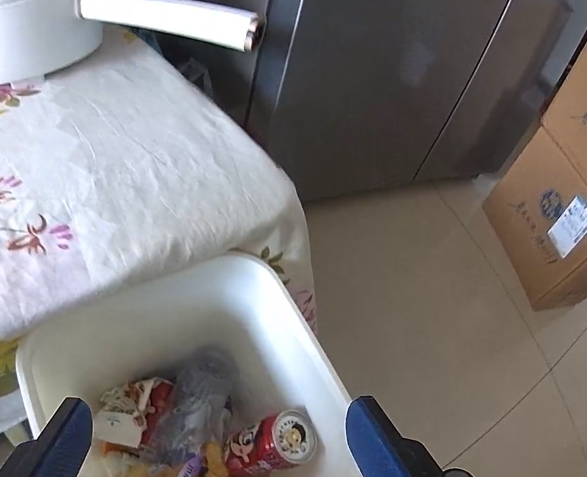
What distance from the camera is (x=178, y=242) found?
266 mm

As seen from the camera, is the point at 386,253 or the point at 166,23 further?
the point at 386,253

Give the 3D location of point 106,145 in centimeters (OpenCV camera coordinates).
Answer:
(-16.3, -8.9, 31.6)

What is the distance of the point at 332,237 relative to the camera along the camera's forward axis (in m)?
0.74

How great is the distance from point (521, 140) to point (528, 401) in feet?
2.44

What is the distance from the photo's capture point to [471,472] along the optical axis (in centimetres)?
53.1

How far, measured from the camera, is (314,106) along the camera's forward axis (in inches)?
21.05

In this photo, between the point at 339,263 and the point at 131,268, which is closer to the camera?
the point at 131,268

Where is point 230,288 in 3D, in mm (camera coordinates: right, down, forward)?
(-58, 46, 352)

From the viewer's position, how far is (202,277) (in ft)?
1.05

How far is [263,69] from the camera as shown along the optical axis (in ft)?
1.66

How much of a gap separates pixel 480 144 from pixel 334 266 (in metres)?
0.53

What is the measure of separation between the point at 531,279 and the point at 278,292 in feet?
2.60

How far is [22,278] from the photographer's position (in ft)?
0.70

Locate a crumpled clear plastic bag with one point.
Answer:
(199, 398)

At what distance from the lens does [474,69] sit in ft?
2.10

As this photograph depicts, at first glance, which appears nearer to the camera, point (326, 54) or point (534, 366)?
point (326, 54)

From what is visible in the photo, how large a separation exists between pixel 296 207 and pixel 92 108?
9.23 inches

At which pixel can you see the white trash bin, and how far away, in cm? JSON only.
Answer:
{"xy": [284, 297], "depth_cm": 31.9}
